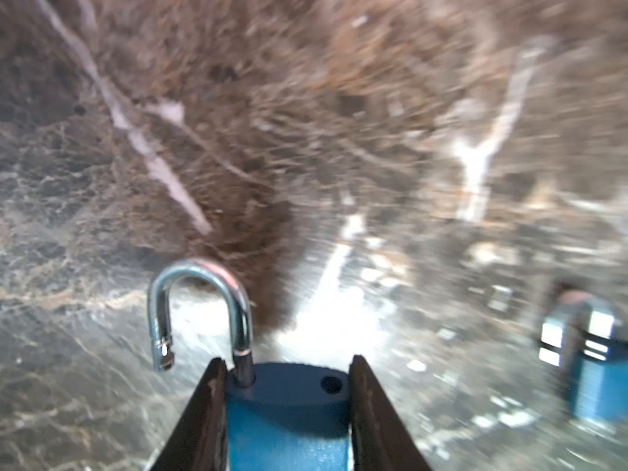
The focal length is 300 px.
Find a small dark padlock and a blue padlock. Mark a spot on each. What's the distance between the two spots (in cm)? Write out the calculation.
Small dark padlock: at (608, 365), depth: about 15.5 cm
Blue padlock: at (289, 402), depth: about 8.0 cm
Offset across the image: about 16.4 cm
Depth offset = 15.5 - 8.0 = 7.5 cm
Straight-line distance = sqrt(offset across the image^2 + depth offset^2) = sqrt(16.4^2 + 7.5^2) = 18.0 cm
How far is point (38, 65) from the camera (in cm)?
9.3
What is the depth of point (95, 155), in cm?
10.1
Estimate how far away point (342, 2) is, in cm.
10.6
